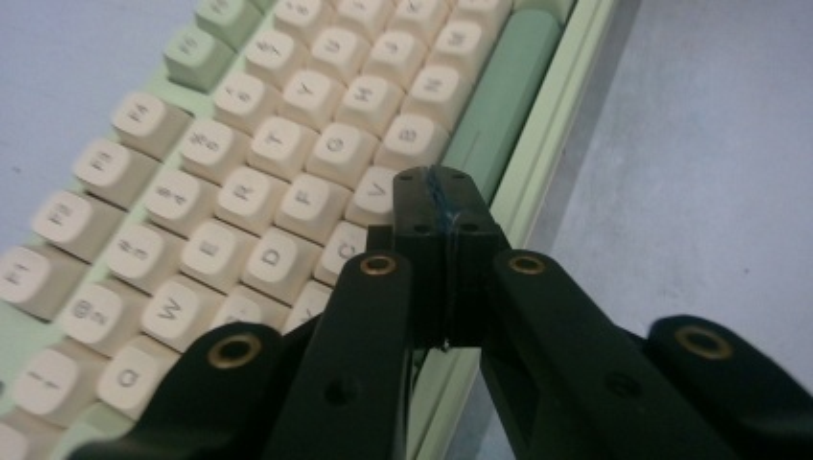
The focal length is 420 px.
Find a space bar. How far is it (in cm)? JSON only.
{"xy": [491, 121], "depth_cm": 11.8}
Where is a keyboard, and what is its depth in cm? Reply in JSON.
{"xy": [305, 96], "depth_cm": 13.0}
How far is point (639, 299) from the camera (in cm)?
11.9
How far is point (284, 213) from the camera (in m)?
0.116
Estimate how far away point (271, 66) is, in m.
0.134
